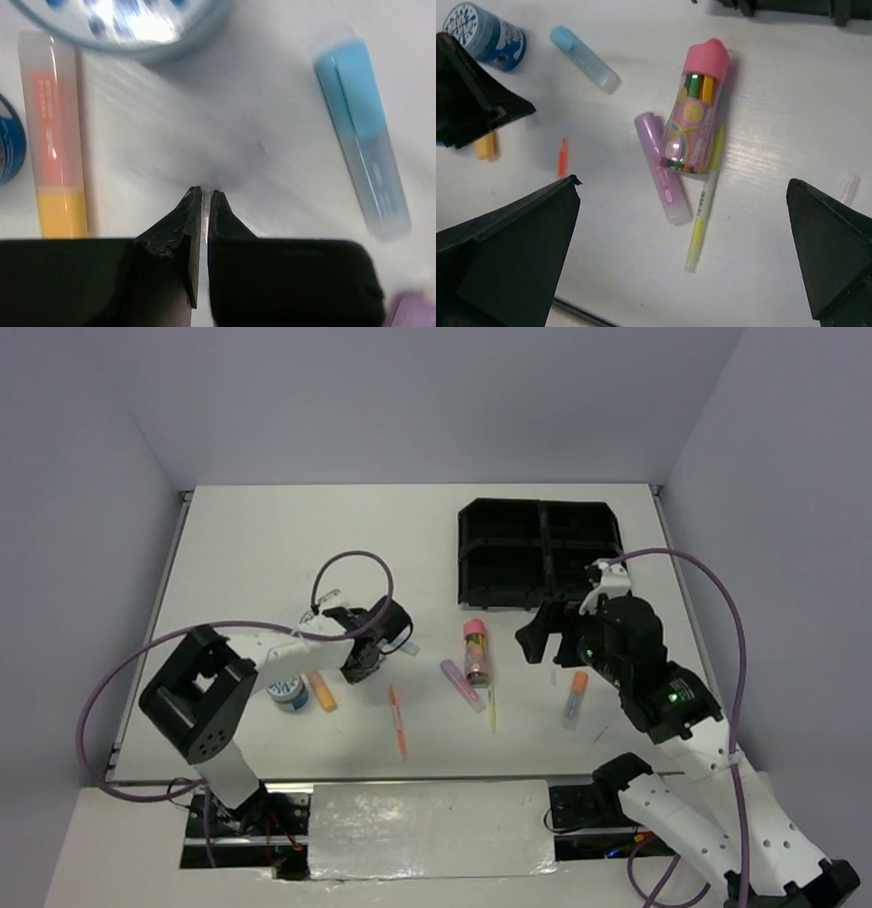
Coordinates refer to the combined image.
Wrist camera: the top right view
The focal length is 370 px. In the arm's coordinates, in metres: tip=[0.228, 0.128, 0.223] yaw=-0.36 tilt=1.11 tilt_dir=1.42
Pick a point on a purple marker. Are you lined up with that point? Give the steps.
Purple marker: at (656, 167)
Spot straight below the gripper: (774, 202)
Offset right in the image ~ -0.112 m
Offset up in the image ~ 0.035 m
Image right, in the arm's axes = (cos(yaw), sin(yaw)) = (cos(-0.36), sin(-0.36)) = (0.936, -0.352)
Image up, in the arm's axes = (-sin(yaw), cos(yaw)) = (0.352, 0.936)
Move = offset right * image right + offset up * image up = -0.112 * (0.936, -0.352) + 0.035 * (0.352, 0.936) = (-0.093, 0.072) m
New position = tip + move = (0.228, 0.128) + (-0.093, 0.072) = (0.135, 0.200) m
Length of the move = sqrt((-0.093)**2 + 0.072**2) = 0.118 m
Lined up (within 0.02 m)? 0.118 >= 0.02, so no
